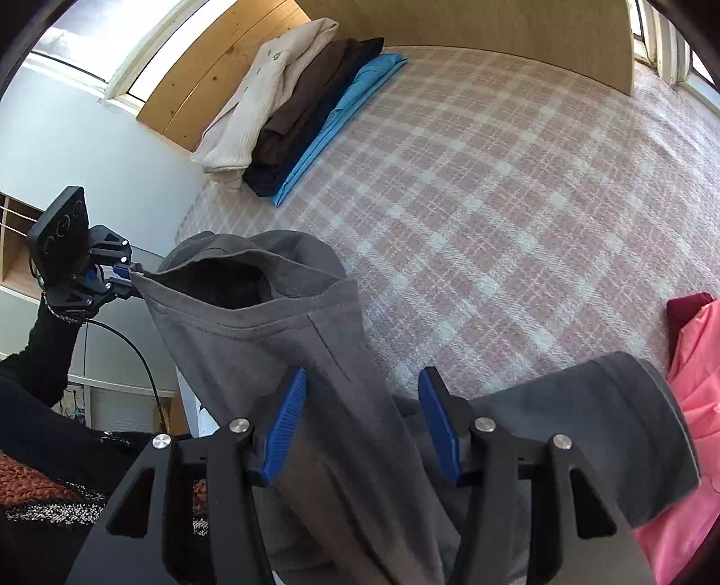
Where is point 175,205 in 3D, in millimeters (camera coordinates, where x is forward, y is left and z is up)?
(542, 452, 235)

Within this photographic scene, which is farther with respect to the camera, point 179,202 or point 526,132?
point 179,202

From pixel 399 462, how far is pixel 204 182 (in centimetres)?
70.2

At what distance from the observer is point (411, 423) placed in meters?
0.155

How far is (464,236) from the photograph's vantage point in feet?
0.582

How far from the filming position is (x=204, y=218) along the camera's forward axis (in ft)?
1.629

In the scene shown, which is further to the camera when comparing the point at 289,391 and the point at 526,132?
the point at 526,132

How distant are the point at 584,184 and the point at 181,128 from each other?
69.6 centimetres

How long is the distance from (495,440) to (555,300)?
0.357ft

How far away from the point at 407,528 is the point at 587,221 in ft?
0.711

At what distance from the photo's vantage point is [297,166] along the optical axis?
0.308m

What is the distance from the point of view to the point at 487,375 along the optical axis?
14.9 cm

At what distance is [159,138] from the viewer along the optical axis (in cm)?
41.9

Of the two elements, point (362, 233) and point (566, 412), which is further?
point (362, 233)

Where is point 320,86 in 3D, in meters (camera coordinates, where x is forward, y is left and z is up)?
(0.266, 0.049, 0.267)

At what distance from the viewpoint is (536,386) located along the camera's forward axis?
4.79 inches

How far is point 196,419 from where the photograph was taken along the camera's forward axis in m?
0.328

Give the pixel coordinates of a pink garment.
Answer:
(693, 405)

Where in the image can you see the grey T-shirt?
(279, 324)
